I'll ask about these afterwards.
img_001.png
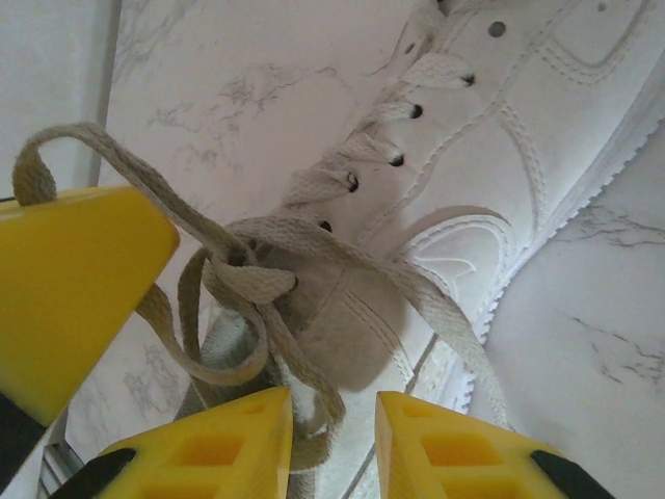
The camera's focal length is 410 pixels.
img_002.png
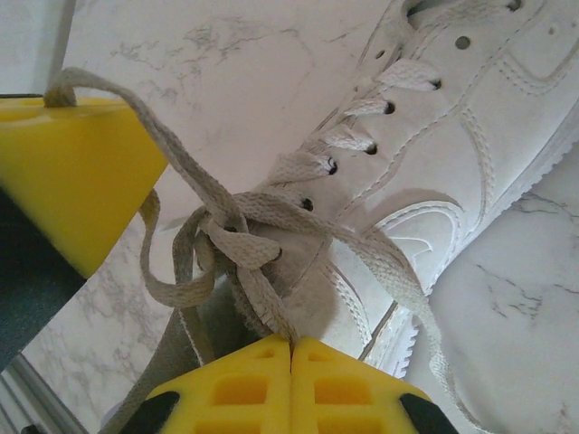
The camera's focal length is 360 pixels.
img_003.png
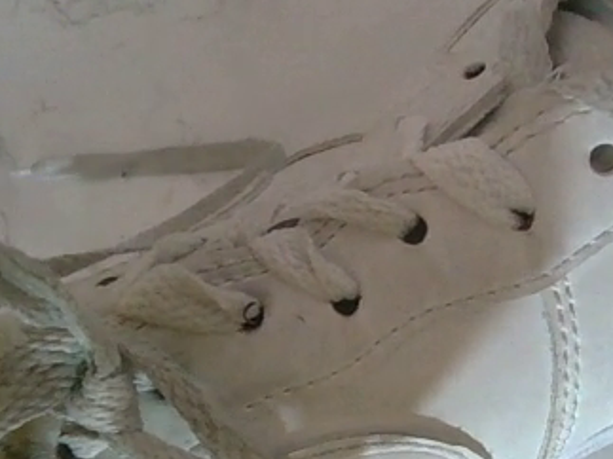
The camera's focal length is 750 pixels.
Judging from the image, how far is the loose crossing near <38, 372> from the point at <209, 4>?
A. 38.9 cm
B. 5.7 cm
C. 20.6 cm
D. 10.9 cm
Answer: C. 20.6 cm
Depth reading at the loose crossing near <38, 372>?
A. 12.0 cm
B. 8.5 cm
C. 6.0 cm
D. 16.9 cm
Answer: B. 8.5 cm
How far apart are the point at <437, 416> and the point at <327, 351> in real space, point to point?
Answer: 1.9 cm
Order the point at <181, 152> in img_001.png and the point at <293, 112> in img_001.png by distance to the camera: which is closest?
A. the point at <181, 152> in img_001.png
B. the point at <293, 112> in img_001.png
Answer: B. the point at <293, 112> in img_001.png
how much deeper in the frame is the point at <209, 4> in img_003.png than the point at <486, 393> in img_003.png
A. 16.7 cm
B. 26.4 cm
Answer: A. 16.7 cm
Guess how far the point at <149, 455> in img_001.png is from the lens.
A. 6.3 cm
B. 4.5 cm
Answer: A. 6.3 cm
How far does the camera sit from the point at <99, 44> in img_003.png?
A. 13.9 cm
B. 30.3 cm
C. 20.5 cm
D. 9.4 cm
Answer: B. 30.3 cm
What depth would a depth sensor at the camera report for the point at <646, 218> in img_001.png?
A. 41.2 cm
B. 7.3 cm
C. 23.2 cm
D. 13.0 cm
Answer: D. 13.0 cm
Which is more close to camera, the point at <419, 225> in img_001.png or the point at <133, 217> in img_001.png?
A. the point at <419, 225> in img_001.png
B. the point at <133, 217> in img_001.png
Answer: B. the point at <133, 217> in img_001.png
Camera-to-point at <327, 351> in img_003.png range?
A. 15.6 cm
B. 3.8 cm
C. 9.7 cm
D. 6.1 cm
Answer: C. 9.7 cm
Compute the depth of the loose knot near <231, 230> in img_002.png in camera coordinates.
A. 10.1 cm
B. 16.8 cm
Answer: A. 10.1 cm
